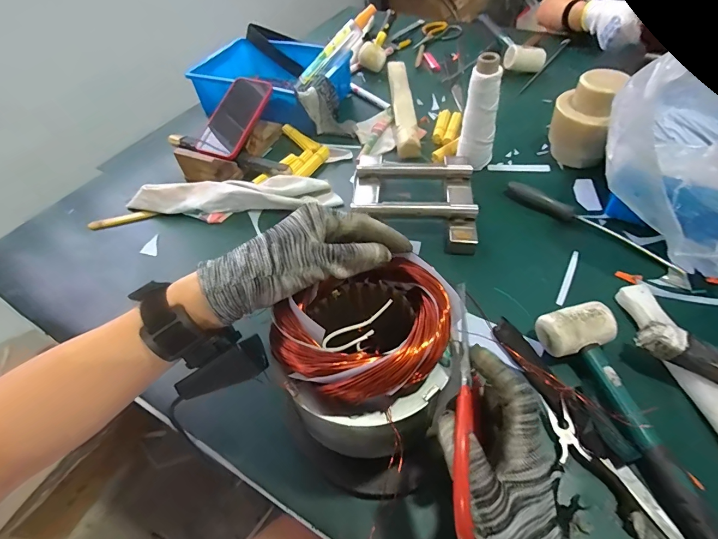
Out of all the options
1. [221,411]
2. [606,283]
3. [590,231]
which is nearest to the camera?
[221,411]

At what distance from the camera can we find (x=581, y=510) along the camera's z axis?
34.0cm

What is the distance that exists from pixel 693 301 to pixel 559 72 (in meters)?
0.595

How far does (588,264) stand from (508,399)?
34.0 centimetres

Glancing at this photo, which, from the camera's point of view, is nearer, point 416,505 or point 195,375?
point 195,375

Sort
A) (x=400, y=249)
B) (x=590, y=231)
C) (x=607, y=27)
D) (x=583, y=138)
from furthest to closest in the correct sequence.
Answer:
(x=607, y=27), (x=583, y=138), (x=590, y=231), (x=400, y=249)

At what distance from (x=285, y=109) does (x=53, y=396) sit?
1.916ft

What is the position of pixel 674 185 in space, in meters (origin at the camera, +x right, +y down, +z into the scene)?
(0.371, -0.099, 0.453)

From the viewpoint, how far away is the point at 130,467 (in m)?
1.045

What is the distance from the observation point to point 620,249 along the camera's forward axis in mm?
514

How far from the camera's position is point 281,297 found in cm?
28.2

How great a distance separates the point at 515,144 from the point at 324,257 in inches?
21.31

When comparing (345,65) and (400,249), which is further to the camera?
(345,65)

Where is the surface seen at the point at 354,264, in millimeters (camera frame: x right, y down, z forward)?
(-3, -4, 285)

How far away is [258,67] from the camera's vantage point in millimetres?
884

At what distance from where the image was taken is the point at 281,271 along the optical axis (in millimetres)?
271

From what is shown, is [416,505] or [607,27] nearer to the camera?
[416,505]

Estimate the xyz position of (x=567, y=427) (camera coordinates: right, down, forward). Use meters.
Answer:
(0.202, 0.154, 0.374)

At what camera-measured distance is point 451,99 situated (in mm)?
803

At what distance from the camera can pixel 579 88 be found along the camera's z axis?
57.3 cm

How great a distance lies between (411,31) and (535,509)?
1.113 meters

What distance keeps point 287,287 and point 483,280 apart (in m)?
0.326

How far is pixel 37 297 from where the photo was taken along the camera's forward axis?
1.768ft
